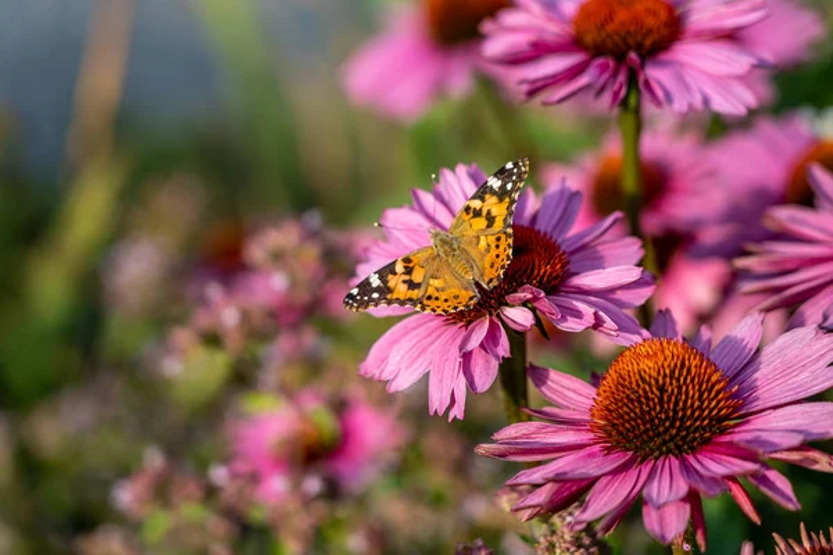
- The pink coneflower at (526, 285) — depth?
A) 292 cm
B) 76 cm
C) 39 cm
D) 149 cm
- C
- Along the viewing direction, how far away is the butterfly at (453, 254)?
A) 40 cm
B) 67 cm
- A
- Can you measure the butterfly at (453, 254) to the flower center disc at (662, 400)?
A) 7 cm
B) 3 cm
- A
- Please estimate how far the green stem at (633, 176) lies from the magenta petal at (574, 466).
A) 6 cm
B) 13 cm
C) 25 cm
D) 3 cm
- B
